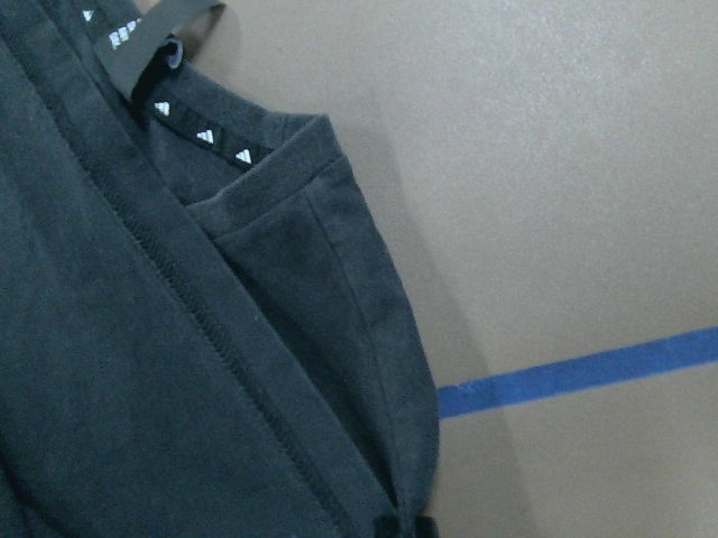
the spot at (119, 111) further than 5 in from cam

Yes.

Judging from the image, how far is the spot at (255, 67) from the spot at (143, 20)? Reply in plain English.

Best guess: 2.0 in.

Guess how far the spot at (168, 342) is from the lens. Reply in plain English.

7.5 in from the camera.

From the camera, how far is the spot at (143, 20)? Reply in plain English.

Maybe 8.2 in.

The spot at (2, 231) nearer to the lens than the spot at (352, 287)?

No.

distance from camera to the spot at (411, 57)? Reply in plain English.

It's 7.3 in away.

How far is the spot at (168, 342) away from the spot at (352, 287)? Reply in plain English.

Roughly 2.8 in.

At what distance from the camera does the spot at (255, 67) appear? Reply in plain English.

I'd say 7.9 in.

